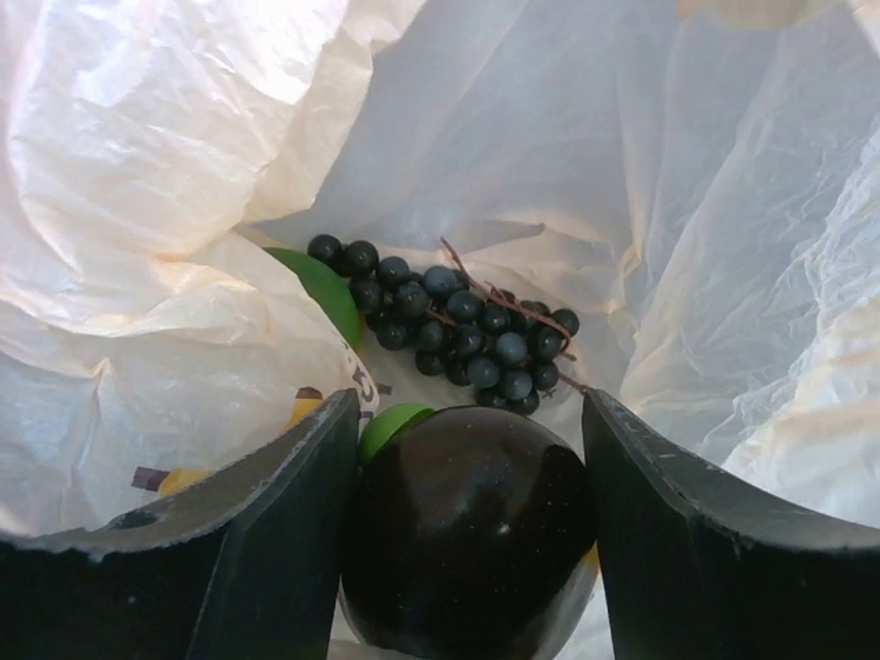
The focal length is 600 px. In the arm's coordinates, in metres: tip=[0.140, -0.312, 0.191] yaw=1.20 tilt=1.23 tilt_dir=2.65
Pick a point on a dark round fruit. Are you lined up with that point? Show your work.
Dark round fruit: pixel (466, 552)
Going straight down, the gripper lands at: (473, 405)
Error right in the picture: about -0.009 m
Error up in the picture: about -0.035 m
Picture right, in the arm's axes = (cos(yaw), sin(yaw)) = (cos(1.20), sin(1.20)) = (0.362, 0.932)
Picture up, in the arm's axes = (-sin(yaw), cos(yaw)) = (-0.932, 0.362)
Move = error right * picture right + error up * picture up = -0.009 * (0.362, 0.932) + (-0.035) * (-0.932, 0.362) = (0.029, -0.021) m
New position = tip + move = (0.140, -0.312) + (0.029, -0.021) = (0.169, -0.333) m
Length of the move = sqrt(0.029^2 + (-0.021)^2) = 0.036 m
Lined up (within 0.02 m)? 0.036 >= 0.02, so no
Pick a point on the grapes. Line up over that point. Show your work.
Grapes: pixel (455, 326)
Going straight down, the gripper lands at: (473, 405)
Error right in the picture: about 0.043 m (measured in the arm's xy plane; from this camera angle, the point appears left of the landing spot)
Error up in the picture: about 0.083 m
Picture right, in the arm's axes = (cos(yaw), sin(yaw)) = (cos(1.20), sin(1.20)) = (0.362, 0.932)
Picture up, in the arm's axes = (-sin(yaw), cos(yaw)) = (-0.932, 0.362)
Move = error right * picture right + error up * picture up = 0.043 * (0.362, 0.932) + 0.083 * (-0.932, 0.362) = (-0.062, 0.070) m
New position = tip + move = (0.140, -0.312) + (-0.062, 0.070) = (0.078, -0.242) m
Length of the move = sqrt((-0.062)^2 + 0.070^2) = 0.094 m
Lined up to begin with (within 0.02 m)? 0.094 >= 0.02, so no
